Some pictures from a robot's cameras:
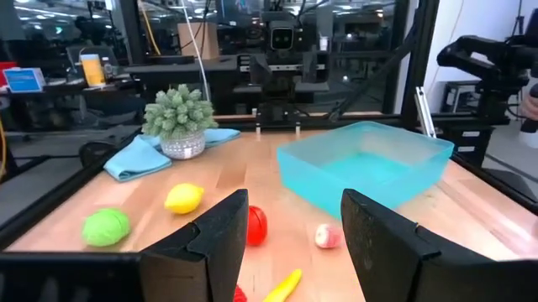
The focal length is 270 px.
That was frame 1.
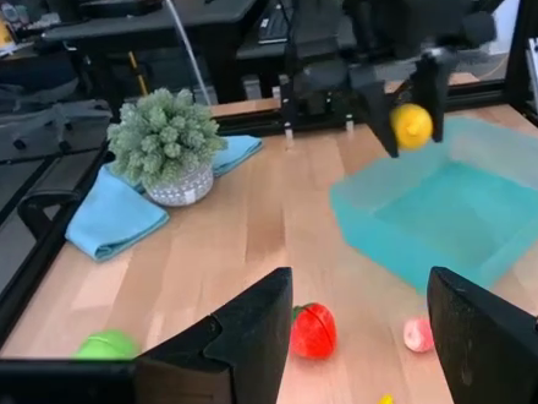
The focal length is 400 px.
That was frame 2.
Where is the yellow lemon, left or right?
Right

